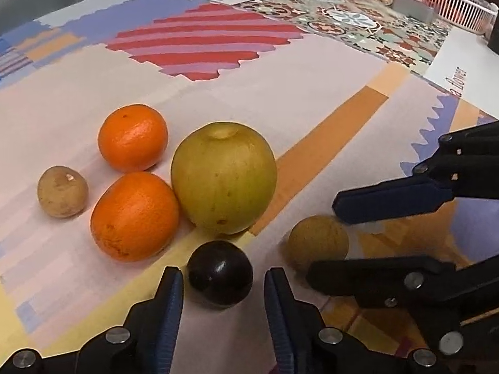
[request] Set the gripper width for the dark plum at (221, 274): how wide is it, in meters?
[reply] 0.028 m
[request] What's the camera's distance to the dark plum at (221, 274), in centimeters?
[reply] 11.8 cm
